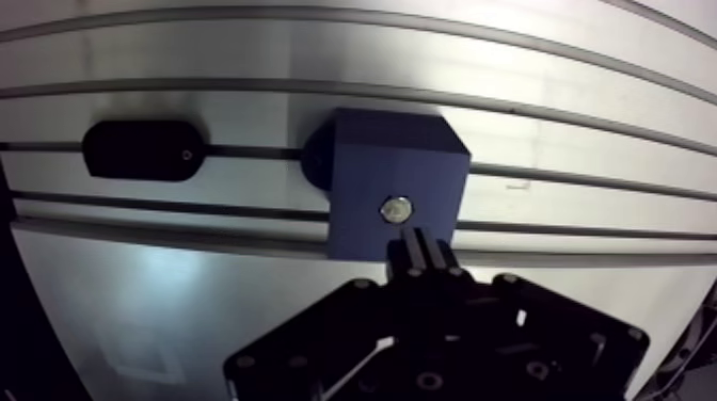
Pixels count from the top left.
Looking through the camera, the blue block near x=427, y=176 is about 0.22 m away.
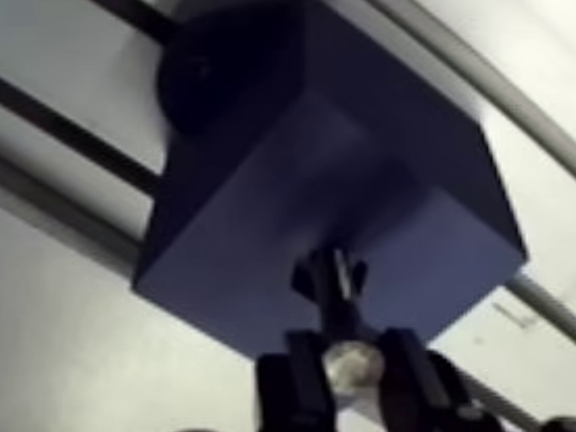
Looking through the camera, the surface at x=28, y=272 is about 0.28 m away.
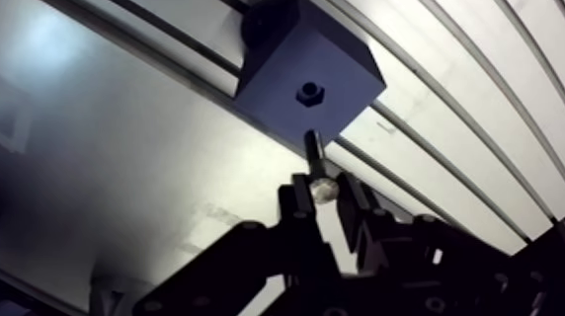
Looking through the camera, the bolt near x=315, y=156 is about 0.19 m away.
